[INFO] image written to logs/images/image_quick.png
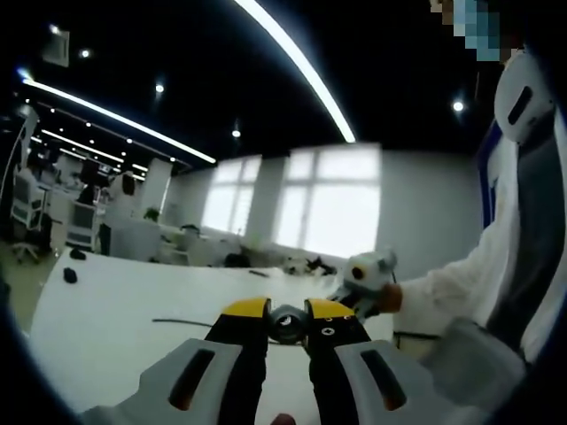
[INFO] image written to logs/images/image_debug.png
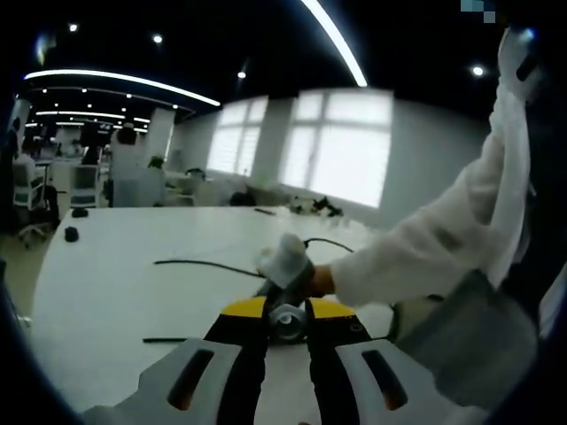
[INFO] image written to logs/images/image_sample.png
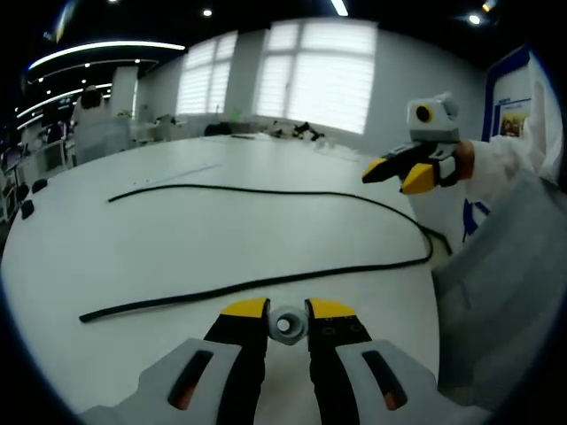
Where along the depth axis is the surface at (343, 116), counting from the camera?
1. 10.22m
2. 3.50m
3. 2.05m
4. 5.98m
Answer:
3. 2.05m
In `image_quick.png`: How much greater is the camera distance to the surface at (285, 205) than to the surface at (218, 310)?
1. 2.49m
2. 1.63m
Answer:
1. 2.49m
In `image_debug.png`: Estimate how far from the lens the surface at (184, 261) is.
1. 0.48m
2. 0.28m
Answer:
1. 0.48m
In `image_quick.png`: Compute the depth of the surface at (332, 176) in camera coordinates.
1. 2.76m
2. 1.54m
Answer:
1. 2.76m
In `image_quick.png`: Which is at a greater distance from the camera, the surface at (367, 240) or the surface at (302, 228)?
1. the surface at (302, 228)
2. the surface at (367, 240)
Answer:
1. the surface at (302, 228)
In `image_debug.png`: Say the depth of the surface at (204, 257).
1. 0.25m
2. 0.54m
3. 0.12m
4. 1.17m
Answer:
2. 0.54m
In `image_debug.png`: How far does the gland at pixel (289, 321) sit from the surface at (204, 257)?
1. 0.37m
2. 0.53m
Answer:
2. 0.53m
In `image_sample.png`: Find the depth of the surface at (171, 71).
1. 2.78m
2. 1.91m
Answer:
1. 2.78m
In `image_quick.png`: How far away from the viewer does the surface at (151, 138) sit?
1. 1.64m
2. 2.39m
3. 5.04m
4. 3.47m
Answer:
4. 3.47m
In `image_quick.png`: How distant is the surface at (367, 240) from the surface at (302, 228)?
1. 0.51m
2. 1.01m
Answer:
2. 1.01m
